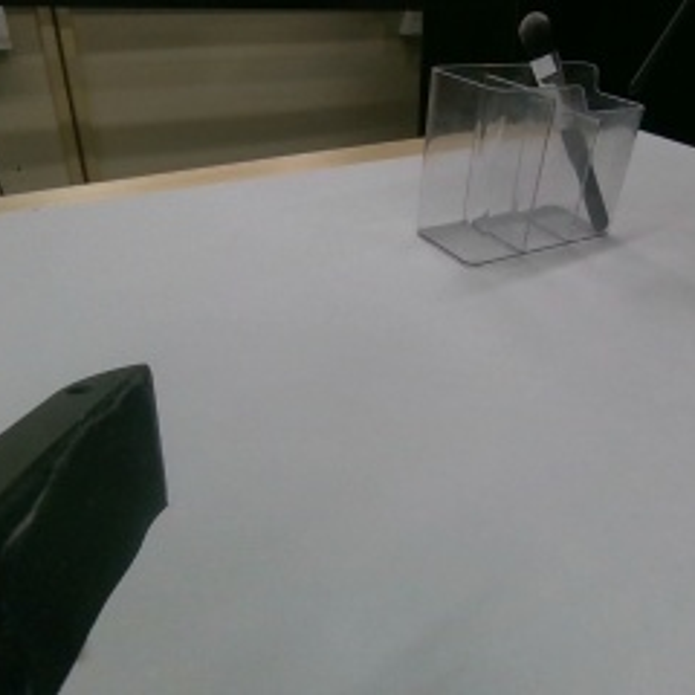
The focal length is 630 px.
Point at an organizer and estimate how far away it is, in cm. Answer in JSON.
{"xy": [531, 143], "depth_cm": 34.0}
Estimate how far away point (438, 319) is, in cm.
31.8
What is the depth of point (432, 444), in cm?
23.9
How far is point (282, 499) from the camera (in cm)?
21.0
